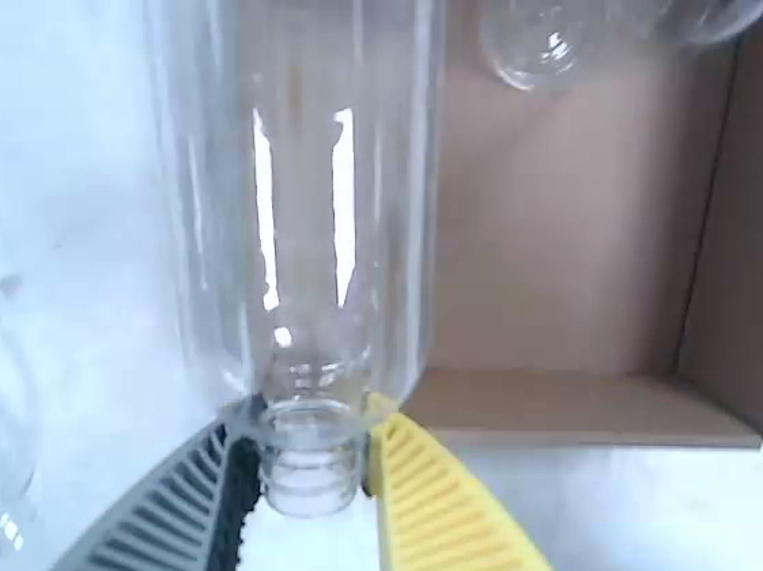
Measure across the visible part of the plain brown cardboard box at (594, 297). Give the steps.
Real size ≈ 12.9 cm
Edge pixels: (582, 441), (614, 67)
Size in the image = √((614 − 582)² + (441 − 67)²) = 375 px
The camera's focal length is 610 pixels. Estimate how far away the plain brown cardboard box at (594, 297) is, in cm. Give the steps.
Depth = focal length × real size ÷ size in the image = 610 × 12.9 ÷ 375 = 21.0 cm
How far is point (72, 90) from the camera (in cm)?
21.5
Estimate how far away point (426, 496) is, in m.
0.105
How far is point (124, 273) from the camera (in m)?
0.228
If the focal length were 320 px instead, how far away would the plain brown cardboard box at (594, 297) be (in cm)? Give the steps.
Depth = focal length × real size ÷ size in the image = 320 × 12.9 ÷ 375 = 11.0 cm
